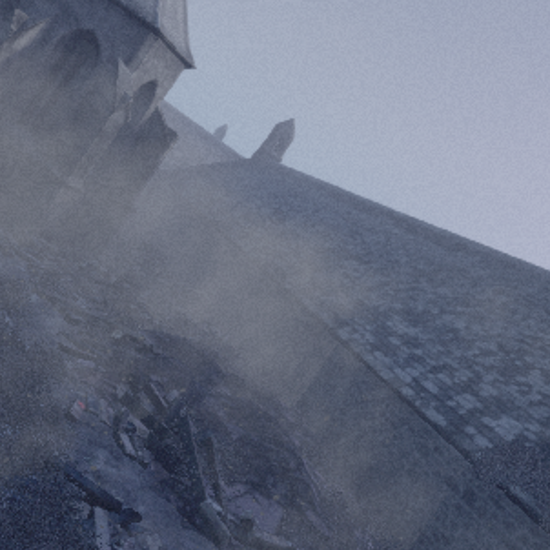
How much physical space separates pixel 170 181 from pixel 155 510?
37.6 m

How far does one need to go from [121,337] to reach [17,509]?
23.0 ft

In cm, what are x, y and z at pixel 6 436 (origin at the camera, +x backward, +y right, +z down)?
(-801, -351, 207)

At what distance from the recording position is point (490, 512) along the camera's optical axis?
12.5 metres

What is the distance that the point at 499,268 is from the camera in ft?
75.6

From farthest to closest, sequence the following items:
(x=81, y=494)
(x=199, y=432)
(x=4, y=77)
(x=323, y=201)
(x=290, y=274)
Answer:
1. (x=323, y=201)
2. (x=290, y=274)
3. (x=4, y=77)
4. (x=199, y=432)
5. (x=81, y=494)

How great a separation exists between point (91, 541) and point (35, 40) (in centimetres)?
1411

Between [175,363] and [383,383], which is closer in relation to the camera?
[175,363]

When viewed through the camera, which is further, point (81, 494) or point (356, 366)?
point (356, 366)

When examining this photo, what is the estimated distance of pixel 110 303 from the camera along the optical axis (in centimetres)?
1602

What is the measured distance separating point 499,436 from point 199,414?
6.98m

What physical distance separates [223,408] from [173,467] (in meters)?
3.43

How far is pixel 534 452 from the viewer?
41.5 ft

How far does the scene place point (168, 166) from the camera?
5655 centimetres

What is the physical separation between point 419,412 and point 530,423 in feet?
8.62

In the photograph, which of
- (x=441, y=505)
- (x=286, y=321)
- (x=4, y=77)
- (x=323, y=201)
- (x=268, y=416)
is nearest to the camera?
(x=441, y=505)

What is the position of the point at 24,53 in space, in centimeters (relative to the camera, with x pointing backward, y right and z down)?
(-1637, -707, -633)

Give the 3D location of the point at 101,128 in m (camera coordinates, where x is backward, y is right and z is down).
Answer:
(-16.99, -5.06, -4.35)

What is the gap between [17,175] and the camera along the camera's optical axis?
17480 mm

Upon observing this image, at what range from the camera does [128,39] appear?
56.8ft

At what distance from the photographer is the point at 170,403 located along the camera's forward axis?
39.0 feet

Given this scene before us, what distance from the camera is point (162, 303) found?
19605 mm

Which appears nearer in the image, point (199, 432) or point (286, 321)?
point (199, 432)
